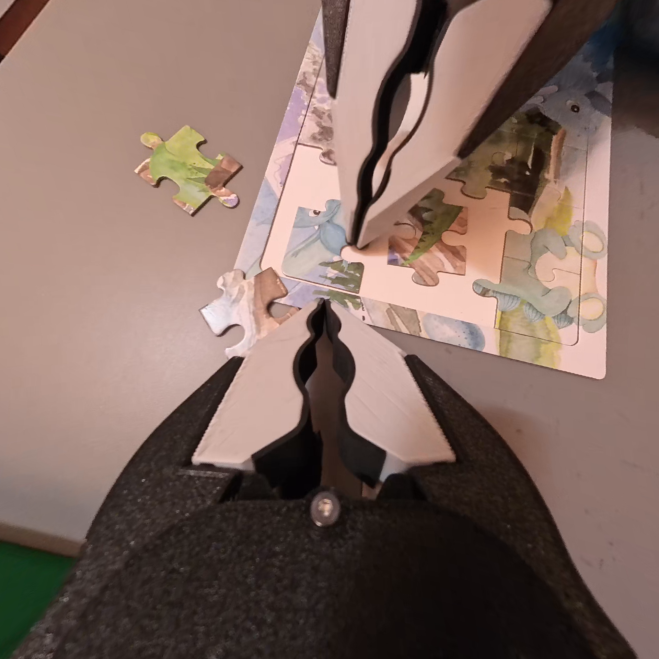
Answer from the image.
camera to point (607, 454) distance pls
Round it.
Roughly 0.14 meters from the viewpoint.
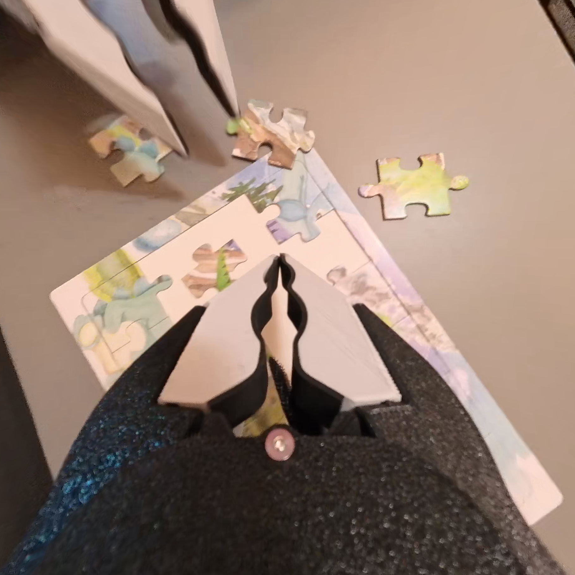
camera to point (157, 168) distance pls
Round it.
Roughly 0.18 meters from the viewpoint.
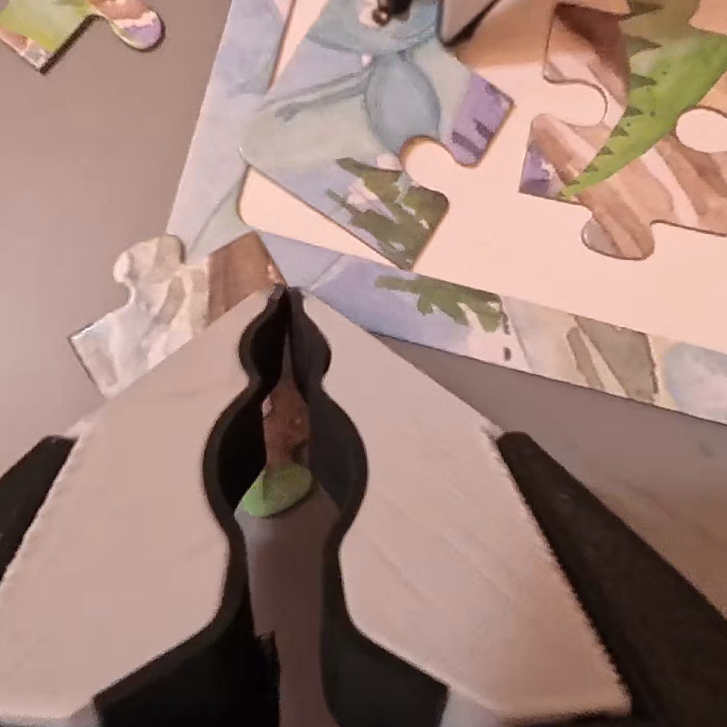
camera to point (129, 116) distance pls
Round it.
Roughly 0.16 meters from the viewpoint.
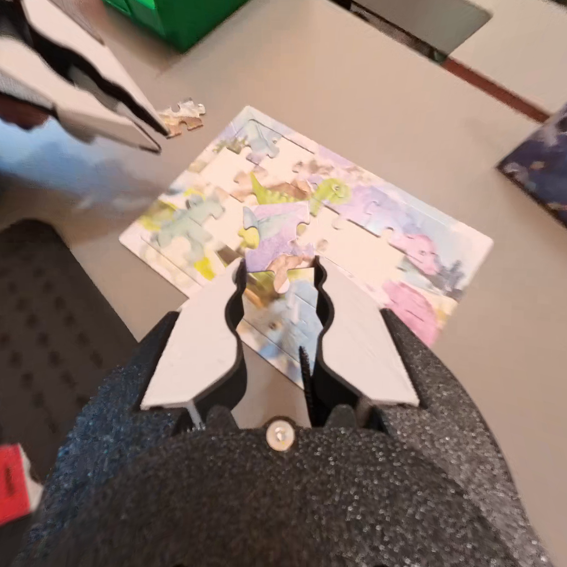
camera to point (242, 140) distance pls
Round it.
Roughly 0.27 meters from the viewpoint.
